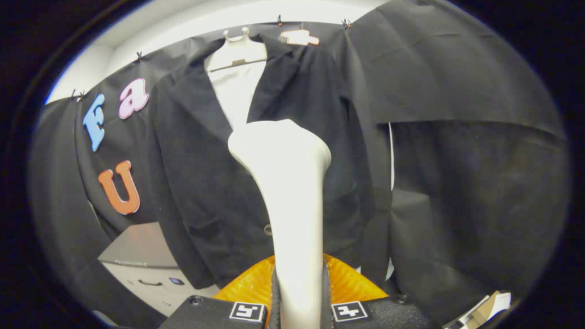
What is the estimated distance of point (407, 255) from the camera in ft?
2.286

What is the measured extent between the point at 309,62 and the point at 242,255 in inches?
16.67

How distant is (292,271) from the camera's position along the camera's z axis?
9.5 cm

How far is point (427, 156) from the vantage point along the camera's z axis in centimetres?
59.6

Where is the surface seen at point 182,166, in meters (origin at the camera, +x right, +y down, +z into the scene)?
(-0.182, -0.001, 0.263)

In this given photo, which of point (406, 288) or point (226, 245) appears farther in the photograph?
point (406, 288)

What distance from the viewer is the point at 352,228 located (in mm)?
307

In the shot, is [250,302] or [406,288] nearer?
[250,302]

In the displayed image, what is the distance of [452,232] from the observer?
48.7 cm

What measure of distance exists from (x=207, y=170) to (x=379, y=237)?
0.916 metres

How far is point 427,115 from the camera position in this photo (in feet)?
1.556

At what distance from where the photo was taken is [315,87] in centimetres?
29.6

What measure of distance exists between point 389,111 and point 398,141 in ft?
0.611

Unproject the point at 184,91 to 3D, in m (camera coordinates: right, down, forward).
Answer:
(-0.186, -0.149, 0.250)

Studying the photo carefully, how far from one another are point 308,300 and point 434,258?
3.010ft

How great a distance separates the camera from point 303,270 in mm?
94

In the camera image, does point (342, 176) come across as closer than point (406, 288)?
Yes
